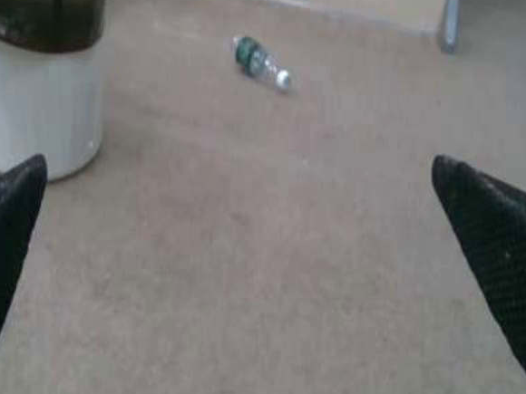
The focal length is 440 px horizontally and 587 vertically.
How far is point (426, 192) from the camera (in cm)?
71.7
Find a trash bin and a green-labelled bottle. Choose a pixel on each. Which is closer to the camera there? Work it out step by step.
Trash bin: pixel (30, 44), depth ≈ 59.1 cm
Green-labelled bottle: pixel (262, 63), depth ≈ 101.0 cm
Comparison: 59.1 < 101.0
Answer: trash bin
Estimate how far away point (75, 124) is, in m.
0.69
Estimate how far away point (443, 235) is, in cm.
63.8
